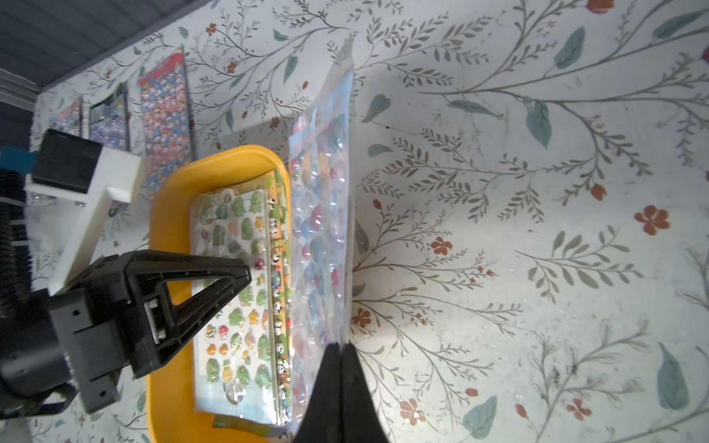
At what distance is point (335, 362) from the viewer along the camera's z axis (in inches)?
3.21

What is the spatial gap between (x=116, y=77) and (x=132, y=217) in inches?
9.35

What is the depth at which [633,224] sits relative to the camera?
0.162 metres

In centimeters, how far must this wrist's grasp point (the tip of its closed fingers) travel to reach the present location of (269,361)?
14.8

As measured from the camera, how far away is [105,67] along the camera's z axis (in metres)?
0.434

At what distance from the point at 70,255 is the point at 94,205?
33mm

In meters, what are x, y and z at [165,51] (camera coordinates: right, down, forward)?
(-0.266, -0.233, 0.373)

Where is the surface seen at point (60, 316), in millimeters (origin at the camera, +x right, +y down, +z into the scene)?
(-152, 50, 133)

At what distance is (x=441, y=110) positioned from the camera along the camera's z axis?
0.707 feet

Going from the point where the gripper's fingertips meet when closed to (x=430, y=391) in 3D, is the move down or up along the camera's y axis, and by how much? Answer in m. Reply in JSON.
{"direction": "down", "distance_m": 0.078}

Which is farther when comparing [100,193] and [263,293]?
[263,293]

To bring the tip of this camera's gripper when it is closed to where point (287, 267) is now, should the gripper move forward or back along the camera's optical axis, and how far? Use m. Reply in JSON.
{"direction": "forward", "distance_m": 0.123}

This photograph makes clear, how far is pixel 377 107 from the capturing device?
23.8 cm

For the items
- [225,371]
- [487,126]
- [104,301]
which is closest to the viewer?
[104,301]

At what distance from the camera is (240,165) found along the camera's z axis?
0.761 feet

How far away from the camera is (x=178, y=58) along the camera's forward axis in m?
0.358

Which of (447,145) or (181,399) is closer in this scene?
(447,145)

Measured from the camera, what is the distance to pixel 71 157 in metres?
0.148

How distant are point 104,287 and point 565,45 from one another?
353 mm

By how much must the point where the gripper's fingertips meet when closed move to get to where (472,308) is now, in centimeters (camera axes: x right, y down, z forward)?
(9.9, 1.5, 9.6)

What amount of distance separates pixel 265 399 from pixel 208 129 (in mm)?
294

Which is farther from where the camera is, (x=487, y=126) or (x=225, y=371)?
(x=225, y=371)

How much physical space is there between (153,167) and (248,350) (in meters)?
0.288

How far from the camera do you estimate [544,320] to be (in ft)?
0.572

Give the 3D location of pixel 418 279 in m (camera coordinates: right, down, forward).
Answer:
(0.063, 0.049, 0.208)

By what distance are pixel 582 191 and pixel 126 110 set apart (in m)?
0.578

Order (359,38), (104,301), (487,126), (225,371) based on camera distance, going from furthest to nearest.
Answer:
(359,38) > (225,371) > (487,126) > (104,301)
